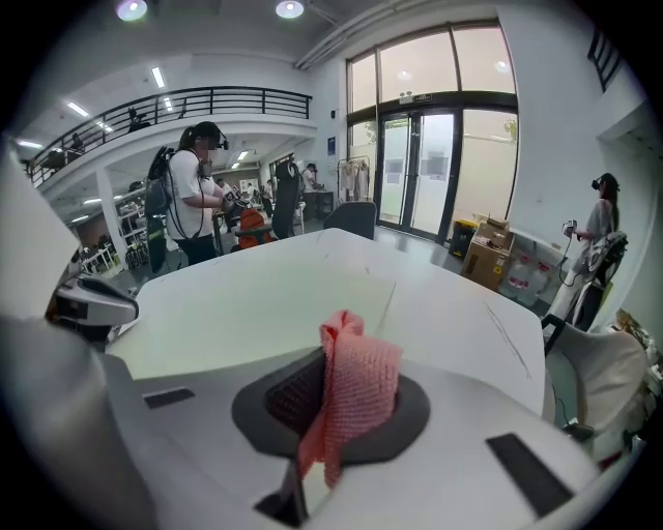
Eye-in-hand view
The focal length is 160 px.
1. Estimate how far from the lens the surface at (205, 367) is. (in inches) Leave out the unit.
6
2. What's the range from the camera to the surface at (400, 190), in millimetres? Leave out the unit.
2857
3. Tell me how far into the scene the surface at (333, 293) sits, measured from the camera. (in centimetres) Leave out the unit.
27
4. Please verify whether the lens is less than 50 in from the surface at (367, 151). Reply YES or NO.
NO
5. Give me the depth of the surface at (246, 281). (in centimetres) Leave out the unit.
31
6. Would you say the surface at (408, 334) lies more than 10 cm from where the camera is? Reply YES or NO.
YES
